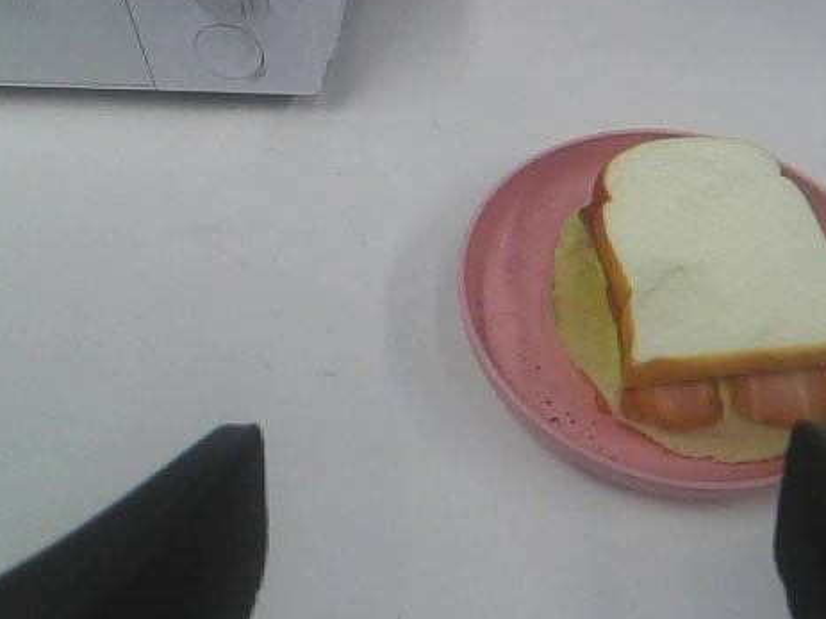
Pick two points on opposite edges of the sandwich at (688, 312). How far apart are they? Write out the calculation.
True size ~ 12.7 cm
Edge pixels: (582, 371), (825, 238)
Size in the image = sqrt((825 - 582)**2 + (371 - 238)**2) = 277 px
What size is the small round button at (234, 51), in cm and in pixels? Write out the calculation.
True size ~ 3.5 cm
Edge pixels: (197, 51), (263, 51)
Size in the image = 263 - 197 = 66 px
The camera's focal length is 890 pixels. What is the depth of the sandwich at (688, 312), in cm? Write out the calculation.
Distance from the camera = focal length * true size / size in the image = 890 * 12.7 / 277 = 40.8 cm
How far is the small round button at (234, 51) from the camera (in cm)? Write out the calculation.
Distance from the camera = focal length * true size / size in the image = 890 * 3.5 / 66 = 47.2 cm
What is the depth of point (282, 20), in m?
0.474
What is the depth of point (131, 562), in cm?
8.2
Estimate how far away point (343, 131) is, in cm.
52.0
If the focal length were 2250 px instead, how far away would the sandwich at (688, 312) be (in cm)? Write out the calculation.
Distance from the camera = focal length * true size / size in the image = 2250 * 12.7 / 277 = 103.2 cm
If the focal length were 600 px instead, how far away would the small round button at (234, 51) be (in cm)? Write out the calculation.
Distance from the camera = focal length * true size / size in the image = 600 * 3.5 / 66 = 31.8 cm
